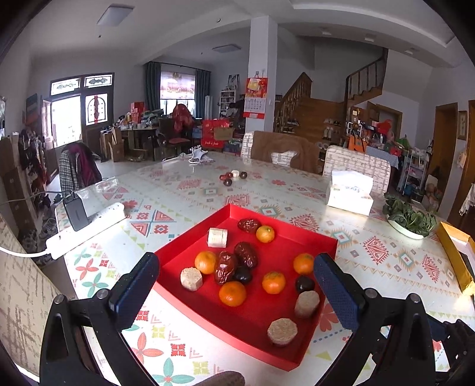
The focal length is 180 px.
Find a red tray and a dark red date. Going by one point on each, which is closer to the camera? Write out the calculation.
Red tray: pixel (243, 326), depth: about 18.0 cm
Dark red date: pixel (246, 255), depth: about 26.6 cm
Comparison: 18.0 < 26.6
Closer: red tray
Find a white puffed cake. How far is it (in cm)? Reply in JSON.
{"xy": [309, 299], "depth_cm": 18.4}
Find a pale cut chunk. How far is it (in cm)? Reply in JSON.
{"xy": [190, 276], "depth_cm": 22.8}
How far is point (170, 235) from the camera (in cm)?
33.6
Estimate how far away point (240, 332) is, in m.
0.17
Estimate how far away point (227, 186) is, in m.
0.57
